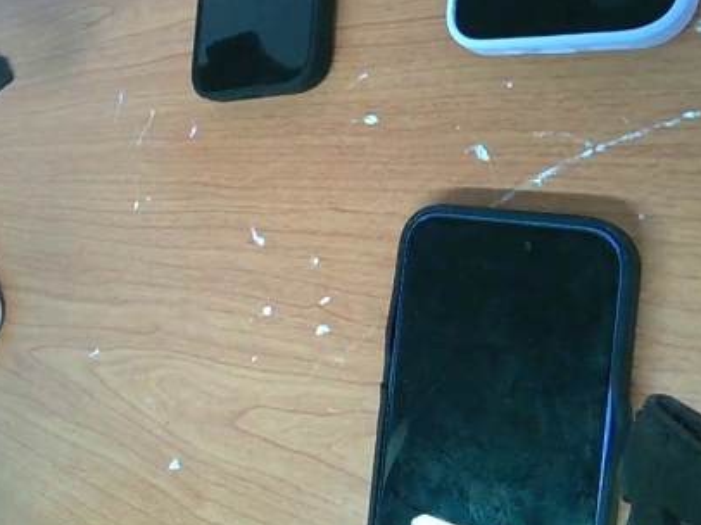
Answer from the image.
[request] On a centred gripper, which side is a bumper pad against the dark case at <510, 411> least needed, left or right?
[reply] left
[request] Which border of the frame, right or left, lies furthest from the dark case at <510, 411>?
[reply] left
